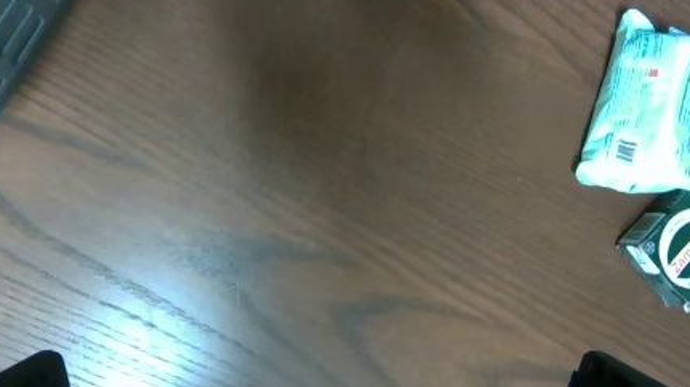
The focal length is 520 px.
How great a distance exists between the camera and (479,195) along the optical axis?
0.36 meters

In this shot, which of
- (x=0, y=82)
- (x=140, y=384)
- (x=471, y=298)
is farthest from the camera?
(x=471, y=298)

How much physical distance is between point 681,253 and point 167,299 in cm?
34.5

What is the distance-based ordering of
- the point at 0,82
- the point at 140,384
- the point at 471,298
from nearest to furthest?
the point at 0,82 < the point at 140,384 < the point at 471,298

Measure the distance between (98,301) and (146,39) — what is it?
0.17 metres

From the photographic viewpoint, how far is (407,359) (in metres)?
0.35

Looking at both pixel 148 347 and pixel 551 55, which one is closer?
pixel 148 347

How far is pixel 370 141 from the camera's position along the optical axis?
345 mm

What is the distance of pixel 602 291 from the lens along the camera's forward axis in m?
0.38

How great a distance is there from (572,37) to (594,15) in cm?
2.4

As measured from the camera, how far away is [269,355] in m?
0.33

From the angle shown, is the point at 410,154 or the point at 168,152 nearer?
the point at 168,152

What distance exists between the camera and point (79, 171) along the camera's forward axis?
0.31 meters

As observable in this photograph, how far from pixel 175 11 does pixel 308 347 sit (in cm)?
23.0

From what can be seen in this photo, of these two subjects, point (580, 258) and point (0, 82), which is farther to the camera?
point (580, 258)

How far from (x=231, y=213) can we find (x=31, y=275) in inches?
4.96

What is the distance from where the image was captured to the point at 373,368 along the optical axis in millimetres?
346

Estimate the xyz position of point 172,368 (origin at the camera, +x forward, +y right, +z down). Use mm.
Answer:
(320, -109, 110)

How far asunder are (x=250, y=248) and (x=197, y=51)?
0.13m

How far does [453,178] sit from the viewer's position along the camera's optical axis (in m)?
0.36

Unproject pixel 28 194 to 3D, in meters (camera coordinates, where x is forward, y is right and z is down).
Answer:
(0.302, -0.191, 0.000)

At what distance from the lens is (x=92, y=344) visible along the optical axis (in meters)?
0.31

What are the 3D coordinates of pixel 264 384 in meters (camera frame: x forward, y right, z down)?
(0.332, -0.052, 0.124)
